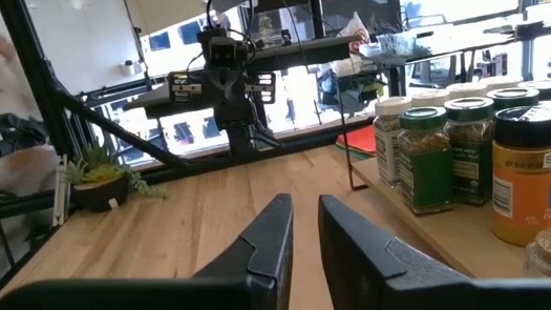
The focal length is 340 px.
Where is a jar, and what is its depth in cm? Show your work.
Pixel: (425, 148)
Edges: (423, 107), (428, 212)
Apparent span = sqrt((428 - 423)^2 + (212 - 107)^2) = 105 px
Physical span: about 11.5 cm
Distance from the camera = focal length * physical span / apparent span = 340 * 11.5 / 105 = 37.2 cm
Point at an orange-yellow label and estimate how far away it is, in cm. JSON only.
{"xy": [525, 201], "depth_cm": 28.5}
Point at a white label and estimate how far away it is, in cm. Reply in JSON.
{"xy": [502, 199], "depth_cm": 29.9}
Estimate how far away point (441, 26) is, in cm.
255.0
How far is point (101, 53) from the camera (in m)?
2.590
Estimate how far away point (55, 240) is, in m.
0.578
